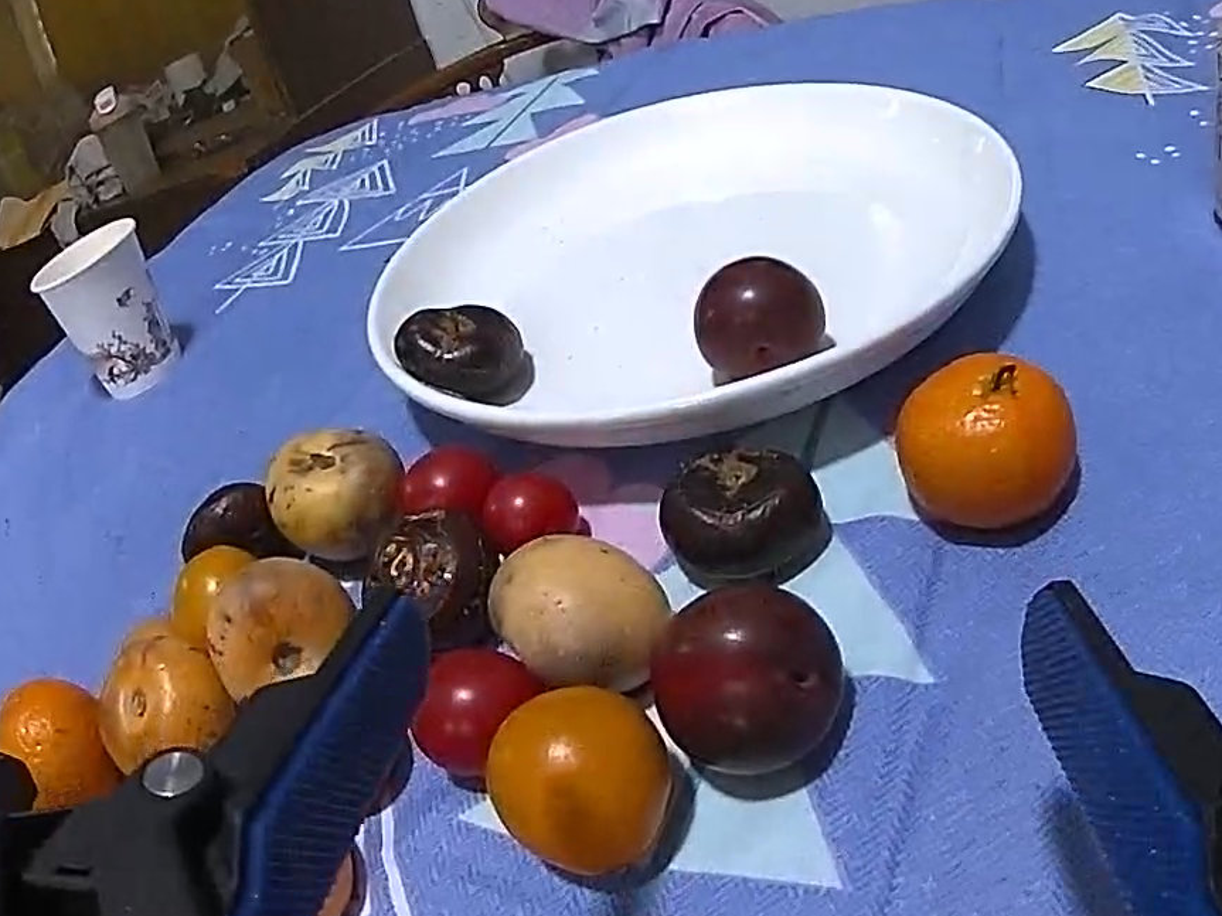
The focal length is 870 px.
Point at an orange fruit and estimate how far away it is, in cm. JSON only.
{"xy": [579, 782], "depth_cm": 14.9}
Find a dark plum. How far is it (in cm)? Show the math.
Location: (749, 680)
Edges: (655, 705), (841, 655)
Size in the image = √((841 - 655)² + (705 - 655)²) = 193 px
True size ≈ 3.8 cm
Depth = focal length · true size / size in the image = 870 · 3.8 / 193 = 17.1 cm
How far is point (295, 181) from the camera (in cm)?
63.1
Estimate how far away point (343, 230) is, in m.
0.514
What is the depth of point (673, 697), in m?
0.163
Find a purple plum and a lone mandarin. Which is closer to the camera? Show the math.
Purple plum: pixel (761, 319), depth ≈ 25.4 cm
Lone mandarin: pixel (987, 442), depth ≈ 19.8 cm
Compare the depths: 19.8 < 25.4
Answer: lone mandarin
